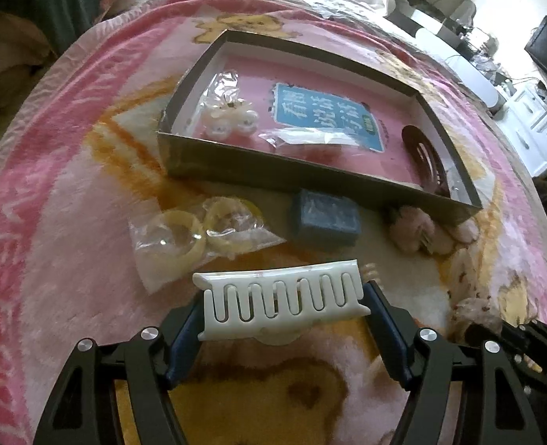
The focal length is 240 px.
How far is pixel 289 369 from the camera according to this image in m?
0.116

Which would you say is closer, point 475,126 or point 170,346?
point 170,346

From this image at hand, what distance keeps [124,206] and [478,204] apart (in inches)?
12.78

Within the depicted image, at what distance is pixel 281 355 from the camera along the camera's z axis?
0.394 ft

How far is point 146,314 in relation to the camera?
11.4cm

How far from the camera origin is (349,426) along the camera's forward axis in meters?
0.099

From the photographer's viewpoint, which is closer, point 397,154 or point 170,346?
point 170,346

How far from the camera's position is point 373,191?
165 mm

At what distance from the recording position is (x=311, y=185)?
0.533 feet

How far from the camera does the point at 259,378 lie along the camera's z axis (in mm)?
111

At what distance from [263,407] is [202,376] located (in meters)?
0.037

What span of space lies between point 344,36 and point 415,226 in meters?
0.532

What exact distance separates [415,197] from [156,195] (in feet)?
0.635

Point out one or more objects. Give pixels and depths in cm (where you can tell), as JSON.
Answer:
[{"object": "pink bear blanket", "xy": [52, 219]}, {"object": "shallow box", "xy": [288, 171], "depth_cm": 15.2}, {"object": "bagged yellow bangles", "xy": [194, 234]}, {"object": "pearl clips", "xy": [229, 120], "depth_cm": 17.2}, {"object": "brown headband", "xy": [426, 156], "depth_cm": 22.0}]

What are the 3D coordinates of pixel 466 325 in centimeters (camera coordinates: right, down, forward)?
(13.4, 7.2, 11.9)

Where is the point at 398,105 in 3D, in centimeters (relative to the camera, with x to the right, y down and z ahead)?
(18.9, -18.2, 30.8)

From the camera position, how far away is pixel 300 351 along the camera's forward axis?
122 mm

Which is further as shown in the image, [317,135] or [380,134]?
[380,134]
